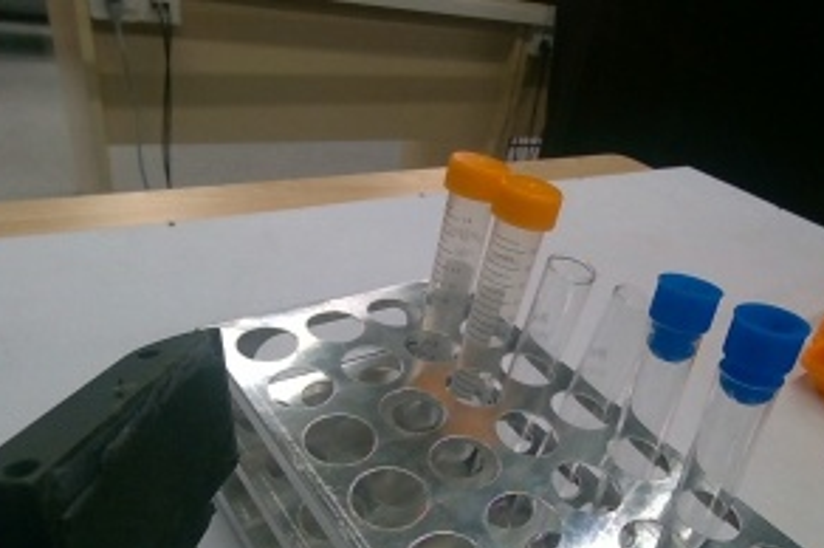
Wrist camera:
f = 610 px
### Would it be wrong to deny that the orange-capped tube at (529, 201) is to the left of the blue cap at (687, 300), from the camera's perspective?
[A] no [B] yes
[B] yes

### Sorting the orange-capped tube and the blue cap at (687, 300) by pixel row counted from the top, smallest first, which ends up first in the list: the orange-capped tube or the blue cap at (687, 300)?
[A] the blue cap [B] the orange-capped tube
[B] the orange-capped tube

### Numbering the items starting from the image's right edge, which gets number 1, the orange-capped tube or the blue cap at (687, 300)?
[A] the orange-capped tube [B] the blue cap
[B] the blue cap

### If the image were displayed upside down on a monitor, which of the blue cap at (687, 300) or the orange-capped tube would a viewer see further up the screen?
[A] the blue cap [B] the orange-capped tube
[A] the blue cap

